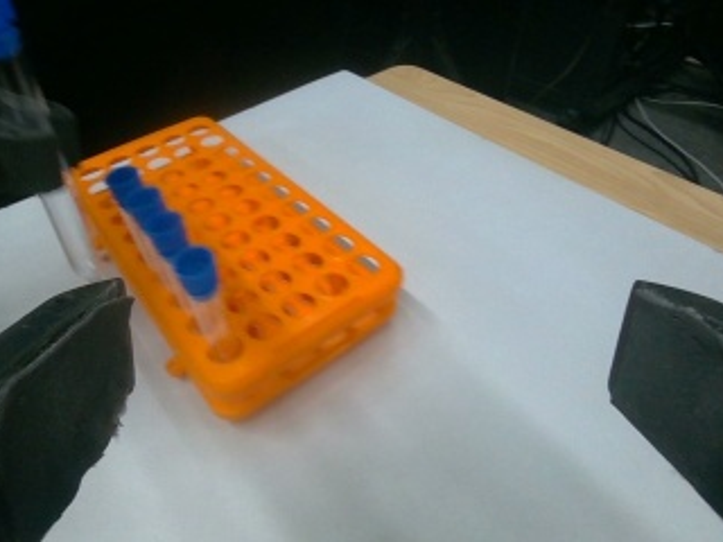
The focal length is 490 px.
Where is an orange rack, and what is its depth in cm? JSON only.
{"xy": [308, 276], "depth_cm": 27.3}
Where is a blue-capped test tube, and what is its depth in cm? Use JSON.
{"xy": [195, 267], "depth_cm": 18.7}
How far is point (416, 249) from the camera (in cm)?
35.1
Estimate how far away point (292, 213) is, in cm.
32.4
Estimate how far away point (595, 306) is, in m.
0.305
